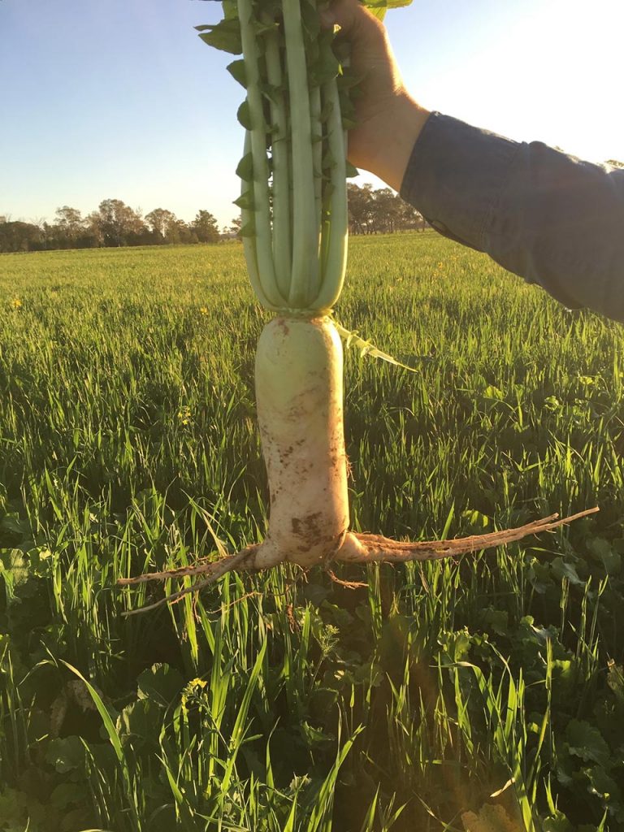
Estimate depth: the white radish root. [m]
~0.505 m
